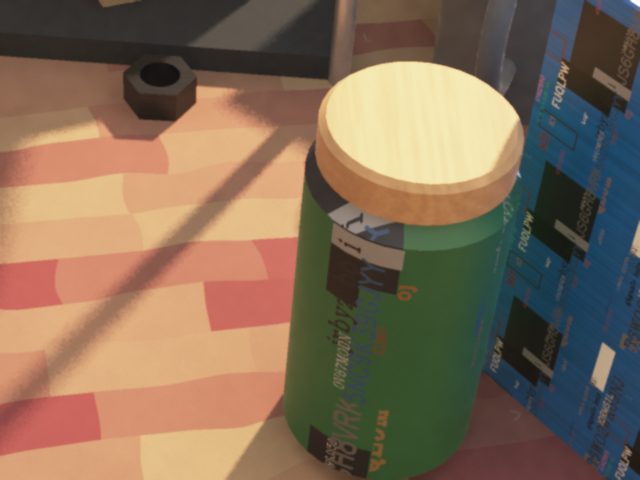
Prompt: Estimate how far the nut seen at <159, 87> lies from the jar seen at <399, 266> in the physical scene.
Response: 21.7 cm

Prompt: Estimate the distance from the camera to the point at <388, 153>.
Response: 40.1 cm

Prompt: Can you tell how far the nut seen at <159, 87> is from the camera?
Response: 59.6 cm

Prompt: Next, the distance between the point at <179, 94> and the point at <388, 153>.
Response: 21.1 cm

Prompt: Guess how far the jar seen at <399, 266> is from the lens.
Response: 40.9 cm

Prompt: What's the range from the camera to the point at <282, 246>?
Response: 55.5 cm

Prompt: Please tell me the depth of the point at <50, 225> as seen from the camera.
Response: 55.4 cm

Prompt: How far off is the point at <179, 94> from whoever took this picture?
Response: 59.6 cm

